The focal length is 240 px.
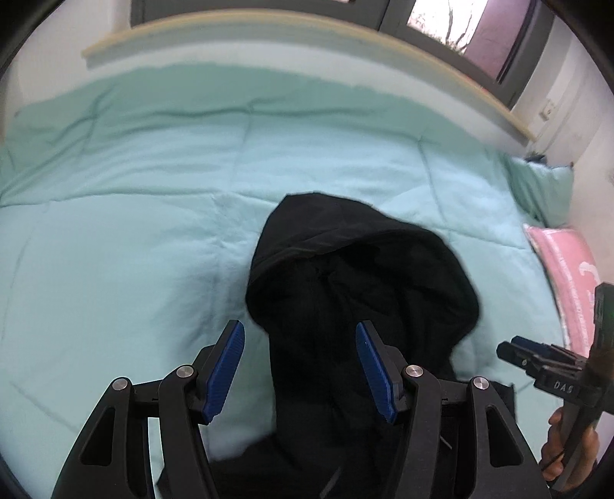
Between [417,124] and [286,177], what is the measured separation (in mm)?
378

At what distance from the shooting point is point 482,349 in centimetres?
27.9

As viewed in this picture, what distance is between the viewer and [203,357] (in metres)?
0.084

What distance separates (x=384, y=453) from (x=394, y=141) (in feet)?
1.742

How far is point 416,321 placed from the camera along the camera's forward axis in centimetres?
24.0

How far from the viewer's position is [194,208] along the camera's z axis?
273mm

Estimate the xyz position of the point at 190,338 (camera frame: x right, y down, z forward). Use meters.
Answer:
(-0.112, 0.077, 0.215)

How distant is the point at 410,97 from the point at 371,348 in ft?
2.015

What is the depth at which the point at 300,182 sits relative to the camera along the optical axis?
1.081 feet

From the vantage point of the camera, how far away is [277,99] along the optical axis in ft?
1.234

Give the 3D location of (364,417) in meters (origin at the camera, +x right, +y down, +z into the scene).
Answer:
(0.063, 0.153, 0.196)

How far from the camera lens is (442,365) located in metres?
0.238

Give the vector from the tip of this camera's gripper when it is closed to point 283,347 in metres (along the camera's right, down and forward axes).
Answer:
(-0.017, 0.043, 0.080)

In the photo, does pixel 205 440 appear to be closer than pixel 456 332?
Yes

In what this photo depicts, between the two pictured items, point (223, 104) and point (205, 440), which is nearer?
point (205, 440)

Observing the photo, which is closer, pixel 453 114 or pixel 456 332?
pixel 456 332

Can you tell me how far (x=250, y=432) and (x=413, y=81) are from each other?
0.713m

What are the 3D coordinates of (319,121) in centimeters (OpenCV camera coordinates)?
(3.4, -26.7, 39.5)

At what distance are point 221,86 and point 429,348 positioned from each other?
1.776 feet

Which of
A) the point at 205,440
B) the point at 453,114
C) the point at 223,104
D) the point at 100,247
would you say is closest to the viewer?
the point at 205,440

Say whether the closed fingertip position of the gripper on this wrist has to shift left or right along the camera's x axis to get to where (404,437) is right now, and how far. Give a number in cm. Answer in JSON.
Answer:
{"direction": "right", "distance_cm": 2.9}

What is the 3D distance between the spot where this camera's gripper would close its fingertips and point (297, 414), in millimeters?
128

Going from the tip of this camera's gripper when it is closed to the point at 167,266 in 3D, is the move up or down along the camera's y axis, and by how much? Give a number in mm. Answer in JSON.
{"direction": "up", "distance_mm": 30}

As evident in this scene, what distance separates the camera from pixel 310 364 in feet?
0.689

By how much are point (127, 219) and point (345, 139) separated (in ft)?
1.251

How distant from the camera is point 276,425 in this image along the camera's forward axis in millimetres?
189

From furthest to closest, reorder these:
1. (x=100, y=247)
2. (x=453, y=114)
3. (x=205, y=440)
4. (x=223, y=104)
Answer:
(x=453, y=114)
(x=223, y=104)
(x=100, y=247)
(x=205, y=440)
